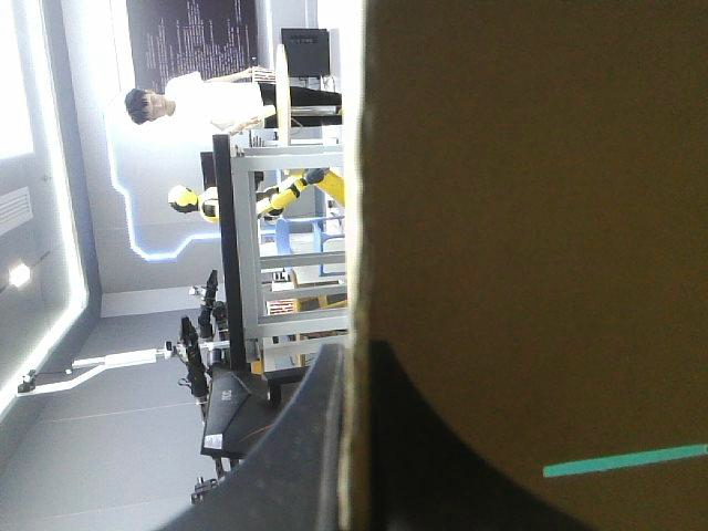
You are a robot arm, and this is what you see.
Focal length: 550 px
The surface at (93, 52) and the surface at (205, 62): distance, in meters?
~0.961 meters.
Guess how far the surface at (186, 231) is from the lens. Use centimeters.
~523.3 centimeters.
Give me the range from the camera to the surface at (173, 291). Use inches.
~212.3 inches.
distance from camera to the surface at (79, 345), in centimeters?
~497.9 centimeters.
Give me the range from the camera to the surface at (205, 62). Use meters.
~4.600 meters.
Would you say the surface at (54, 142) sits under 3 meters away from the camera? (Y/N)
N.
